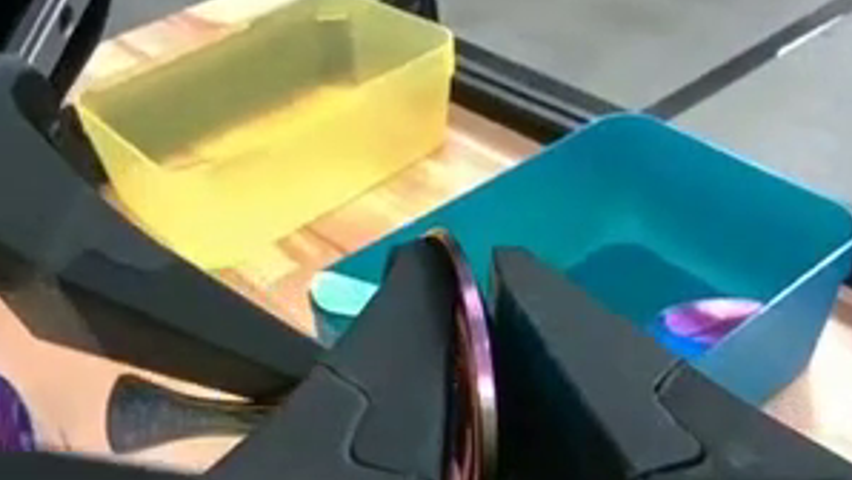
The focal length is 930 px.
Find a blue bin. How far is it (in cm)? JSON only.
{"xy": [647, 212], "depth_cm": 44.4}
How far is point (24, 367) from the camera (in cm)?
42.6
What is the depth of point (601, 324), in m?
0.085
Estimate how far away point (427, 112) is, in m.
0.525
